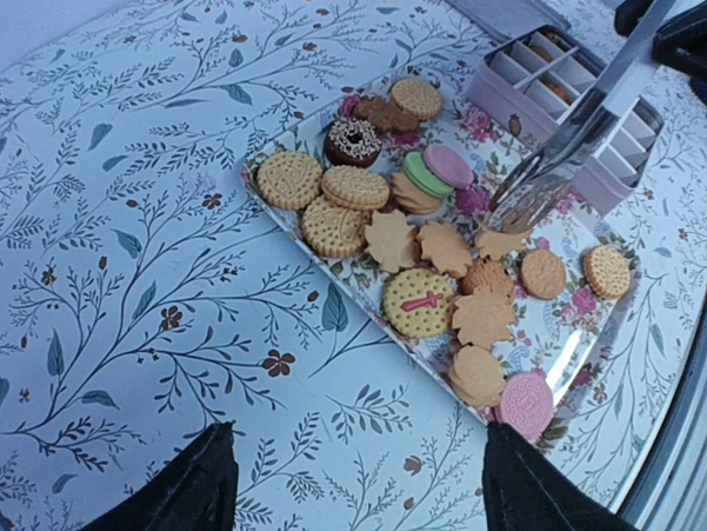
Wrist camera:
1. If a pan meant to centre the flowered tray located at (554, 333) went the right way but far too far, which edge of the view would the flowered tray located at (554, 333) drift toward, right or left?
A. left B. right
A. left
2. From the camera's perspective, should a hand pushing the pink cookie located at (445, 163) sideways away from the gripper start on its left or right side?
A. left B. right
A. left
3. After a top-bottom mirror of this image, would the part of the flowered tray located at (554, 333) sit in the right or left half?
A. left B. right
B. right
